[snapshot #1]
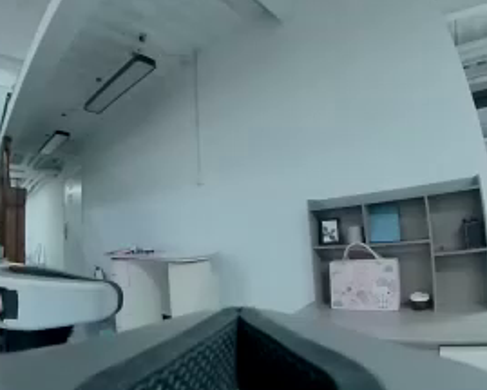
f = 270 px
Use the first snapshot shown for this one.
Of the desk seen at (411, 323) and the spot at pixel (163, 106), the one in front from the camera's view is the desk seen at (411, 323).
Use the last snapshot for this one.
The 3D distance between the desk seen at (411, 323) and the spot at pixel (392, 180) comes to 0.7 metres.
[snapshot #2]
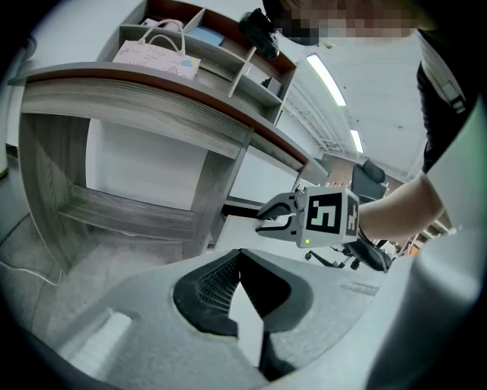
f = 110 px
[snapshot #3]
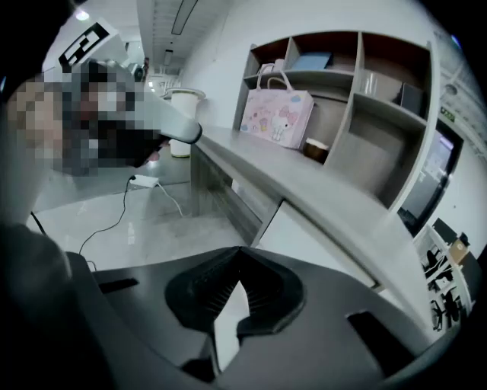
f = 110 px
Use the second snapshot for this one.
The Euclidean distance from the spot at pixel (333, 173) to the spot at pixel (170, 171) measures 5.4 metres.
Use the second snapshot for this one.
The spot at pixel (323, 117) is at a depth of 2.6 metres.
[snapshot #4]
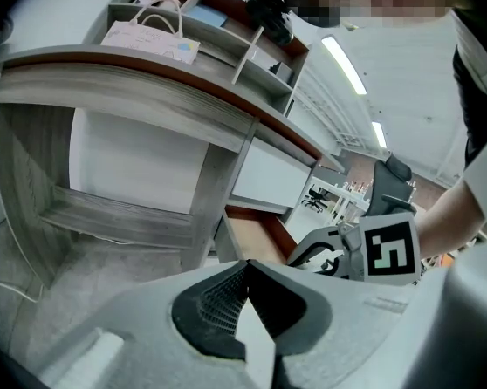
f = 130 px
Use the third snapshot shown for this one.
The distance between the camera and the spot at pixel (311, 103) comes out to 0.4 metres.
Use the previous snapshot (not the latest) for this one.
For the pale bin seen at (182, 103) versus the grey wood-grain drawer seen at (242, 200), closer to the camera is the grey wood-grain drawer.
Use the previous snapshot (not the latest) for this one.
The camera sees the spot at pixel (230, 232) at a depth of 0.9 metres.
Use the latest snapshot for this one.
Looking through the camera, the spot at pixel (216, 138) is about 0.2 metres away.
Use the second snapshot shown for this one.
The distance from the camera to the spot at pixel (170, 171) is 0.5 metres.
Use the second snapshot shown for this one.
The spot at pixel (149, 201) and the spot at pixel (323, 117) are 4.2 metres apart.
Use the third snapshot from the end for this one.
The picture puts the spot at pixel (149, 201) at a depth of 0.5 metres.
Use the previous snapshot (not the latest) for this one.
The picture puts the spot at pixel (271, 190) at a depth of 0.2 metres.
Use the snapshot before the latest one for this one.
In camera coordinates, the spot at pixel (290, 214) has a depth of 0.2 metres.
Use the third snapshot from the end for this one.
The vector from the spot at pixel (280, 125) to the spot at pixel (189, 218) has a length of 3.9 metres.
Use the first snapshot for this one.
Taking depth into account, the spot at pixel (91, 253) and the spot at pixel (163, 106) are 2.4 metres apart.
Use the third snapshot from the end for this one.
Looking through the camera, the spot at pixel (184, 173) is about 0.5 metres away.
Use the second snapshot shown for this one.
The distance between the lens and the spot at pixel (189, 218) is 0.5 metres.
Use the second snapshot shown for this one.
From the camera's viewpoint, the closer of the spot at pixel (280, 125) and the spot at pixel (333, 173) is the spot at pixel (280, 125).
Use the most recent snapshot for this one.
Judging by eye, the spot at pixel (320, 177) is 2.3 metres from the camera.
